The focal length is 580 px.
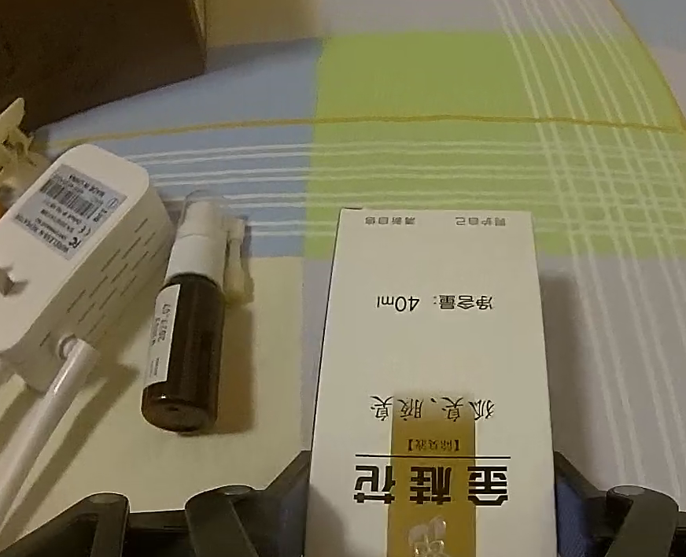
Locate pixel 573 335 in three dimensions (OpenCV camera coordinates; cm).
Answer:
(7.8, 1.9, 18.9)

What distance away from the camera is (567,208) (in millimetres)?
220

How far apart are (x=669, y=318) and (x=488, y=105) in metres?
0.128

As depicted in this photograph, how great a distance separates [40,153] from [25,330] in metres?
0.144

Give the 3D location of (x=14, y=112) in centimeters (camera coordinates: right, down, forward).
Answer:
(-16.0, -8.1, 24.4)

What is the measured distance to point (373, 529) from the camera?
111 millimetres

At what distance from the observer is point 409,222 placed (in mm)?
155

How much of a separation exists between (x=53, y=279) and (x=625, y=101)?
0.260 meters

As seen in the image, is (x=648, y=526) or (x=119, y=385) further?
(x=119, y=385)

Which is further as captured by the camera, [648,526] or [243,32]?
[243,32]

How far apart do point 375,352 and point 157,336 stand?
0.263 ft

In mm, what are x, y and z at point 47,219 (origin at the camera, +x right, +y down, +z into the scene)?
(-112, -24, 202)

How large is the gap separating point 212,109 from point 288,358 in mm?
143

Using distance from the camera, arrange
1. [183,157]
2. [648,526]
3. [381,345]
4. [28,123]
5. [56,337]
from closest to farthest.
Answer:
[648,526] < [381,345] < [56,337] < [183,157] < [28,123]

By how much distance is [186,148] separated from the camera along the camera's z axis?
26.3cm

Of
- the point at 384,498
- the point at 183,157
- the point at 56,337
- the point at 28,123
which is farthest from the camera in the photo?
the point at 28,123

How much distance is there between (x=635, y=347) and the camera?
0.601 ft

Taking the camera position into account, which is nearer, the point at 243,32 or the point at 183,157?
the point at 183,157

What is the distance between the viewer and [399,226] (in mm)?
155

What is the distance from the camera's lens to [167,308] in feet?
0.605

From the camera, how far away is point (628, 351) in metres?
0.183

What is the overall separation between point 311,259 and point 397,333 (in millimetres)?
88

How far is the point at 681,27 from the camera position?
0.292 metres
